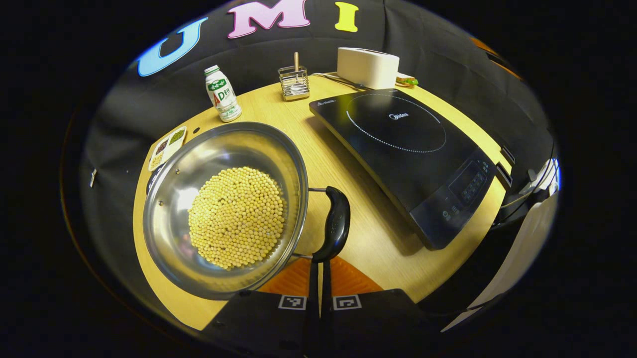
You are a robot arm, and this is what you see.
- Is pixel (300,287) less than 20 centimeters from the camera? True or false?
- True.
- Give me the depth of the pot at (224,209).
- It's about 20.5 centimeters away.
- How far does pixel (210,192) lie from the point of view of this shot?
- Roughly 21.8 centimeters.
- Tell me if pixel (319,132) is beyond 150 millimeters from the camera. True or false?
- True.
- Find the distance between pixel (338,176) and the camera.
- 24.3 centimeters.
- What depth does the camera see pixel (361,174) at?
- Roughly 24.1 centimeters from the viewpoint.
